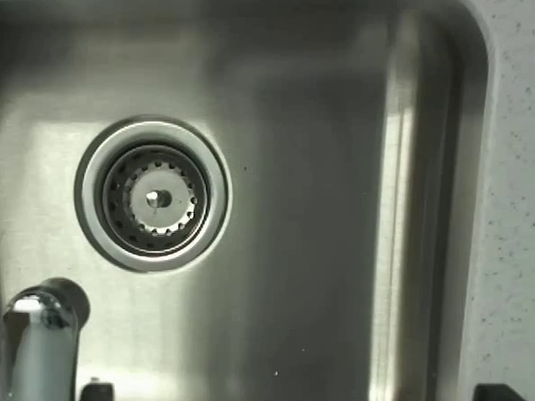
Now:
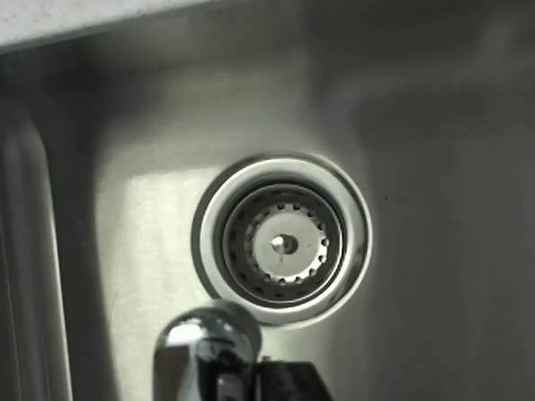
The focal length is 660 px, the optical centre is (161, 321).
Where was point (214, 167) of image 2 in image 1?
[99, 123]
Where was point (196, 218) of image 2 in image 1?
[80, 168]
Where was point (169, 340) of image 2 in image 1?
[15, 307]
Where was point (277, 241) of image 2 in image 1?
[151, 196]
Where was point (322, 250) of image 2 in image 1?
[190, 207]
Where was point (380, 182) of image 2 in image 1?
[241, 154]
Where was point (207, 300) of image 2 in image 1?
[85, 245]
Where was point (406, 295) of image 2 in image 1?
[255, 255]
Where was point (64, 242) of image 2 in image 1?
out of view
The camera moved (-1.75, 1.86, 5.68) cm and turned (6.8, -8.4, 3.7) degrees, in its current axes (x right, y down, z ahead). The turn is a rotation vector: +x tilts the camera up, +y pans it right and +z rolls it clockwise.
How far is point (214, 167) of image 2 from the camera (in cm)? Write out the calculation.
Match in image 1: (99, 123)
Lens distortion: small
Corrected for the turn = (99, 123) rotated by (-6.8, 8.4, -3.7) degrees = (187, 208)
Shift in y = 208 − 167 = 41 px
Pixels from centre = 208 − 321 = -113 px
Depth = (focal length × move down − pixels from centre × move ahead) / shift = (660 × 1.86 − (-113) × 5.68) / 41 = (1227.6 − (-641.84)) / 41 = 1869.44 / 41 = 45.6 cm
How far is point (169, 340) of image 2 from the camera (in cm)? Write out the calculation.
Match in image 1: (15, 307)
Lens distortion: small
Corrected for the turn = (15, 307) rotated by (-6.8, 8.4, -3.7) degrees = (115, 391)
Shift in x = 115 − 169 = -54 px
Pixels from centre = 115 − 161 = -46 px
Depth = (focal length × move right − pixels from centre × move ahead) / shift = (660 × (-1.75) − (-46) × 5.68) / (-54) = (-1155 − (-261.28)) / (-54) = -893.72 / (-54) = 16.6 cm
